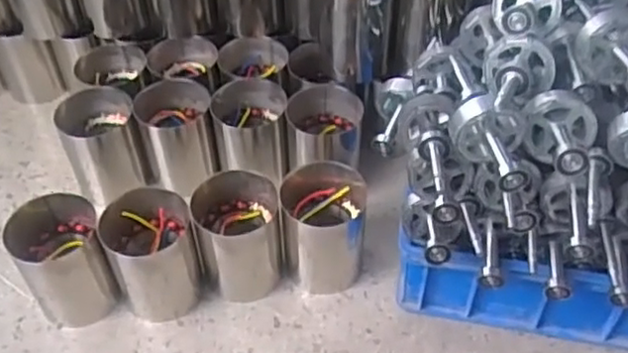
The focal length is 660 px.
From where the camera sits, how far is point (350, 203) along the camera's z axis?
0.958 metres

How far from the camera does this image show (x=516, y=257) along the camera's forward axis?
859mm

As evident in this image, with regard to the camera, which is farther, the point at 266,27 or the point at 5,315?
the point at 266,27

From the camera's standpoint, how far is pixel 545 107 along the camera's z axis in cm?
71.4

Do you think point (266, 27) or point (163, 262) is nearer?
point (163, 262)

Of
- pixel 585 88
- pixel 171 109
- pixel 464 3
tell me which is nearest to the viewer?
pixel 585 88

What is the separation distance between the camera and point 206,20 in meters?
1.156

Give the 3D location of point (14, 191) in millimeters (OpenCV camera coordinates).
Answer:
(-504, 26, 1108)

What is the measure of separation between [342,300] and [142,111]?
1.475ft

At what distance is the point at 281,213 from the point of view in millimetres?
903

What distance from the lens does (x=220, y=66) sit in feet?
3.654

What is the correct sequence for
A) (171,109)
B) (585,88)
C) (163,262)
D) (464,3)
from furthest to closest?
(171,109) → (464,3) → (163,262) → (585,88)

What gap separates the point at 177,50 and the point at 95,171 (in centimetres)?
25.6

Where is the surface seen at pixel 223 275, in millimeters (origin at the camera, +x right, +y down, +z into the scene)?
(-130, 141, 942)

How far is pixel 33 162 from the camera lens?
116.5cm

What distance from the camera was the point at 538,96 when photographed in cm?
72.2

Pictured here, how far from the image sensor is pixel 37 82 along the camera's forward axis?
1.269 metres

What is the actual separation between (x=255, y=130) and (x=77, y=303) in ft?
1.203

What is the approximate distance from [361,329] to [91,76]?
0.614 metres

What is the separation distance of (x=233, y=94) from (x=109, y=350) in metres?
0.432

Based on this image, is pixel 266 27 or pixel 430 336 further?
pixel 266 27

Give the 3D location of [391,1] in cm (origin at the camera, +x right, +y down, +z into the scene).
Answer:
(11.8, -26.5, 99.8)

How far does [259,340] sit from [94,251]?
0.256 meters
